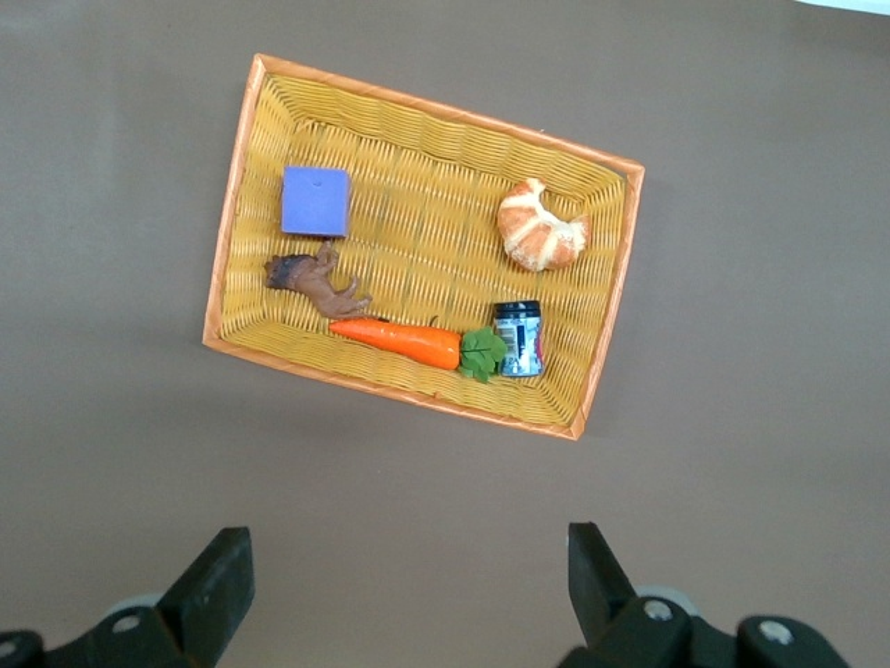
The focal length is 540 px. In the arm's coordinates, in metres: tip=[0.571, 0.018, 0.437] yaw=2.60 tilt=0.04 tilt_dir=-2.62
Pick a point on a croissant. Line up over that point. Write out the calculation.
Croissant: at (538, 240)
Going straight down, the gripper lands at: (426, 361)
Gap right in the image ≈ 0.116 m
Gap up in the image ≈ 0.125 m
Image right, in the arm's axes = (cos(yaw), sin(yaw)) = (cos(2.60), sin(2.60)) = (-0.857, 0.516)
Image up, in the arm's axes = (-sin(yaw), cos(yaw)) = (-0.516, -0.857)
Move = gap right × image right + gap up × image up = 0.116 × (-0.857, 0.516) + 0.125 × (-0.516, -0.857) = (-0.164, -0.047) m
Target = tip + move = (0.571, 0.018) + (-0.164, -0.047) = (0.407, -0.029) m
Length of the move = √((-0.164)² + (-0.047)²) = 0.171 m
Lined up before the move (within 0.02 m)? 0.171 ≥ 0.02, so no
